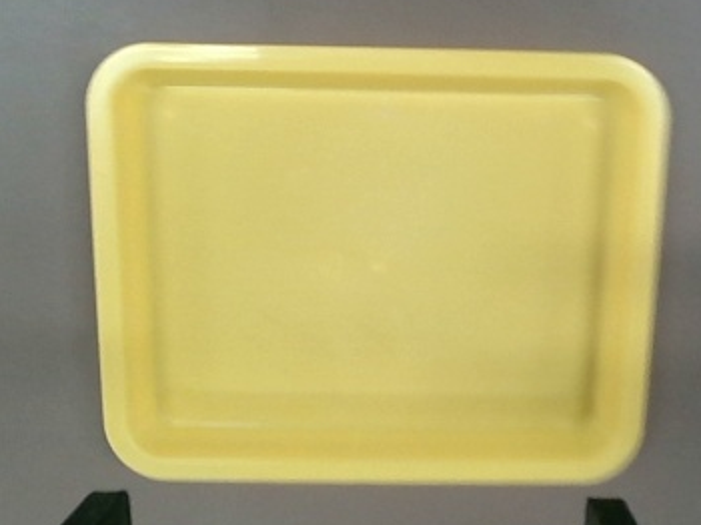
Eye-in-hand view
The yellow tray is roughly 33.4cm across.
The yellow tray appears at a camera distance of 48.7cm.
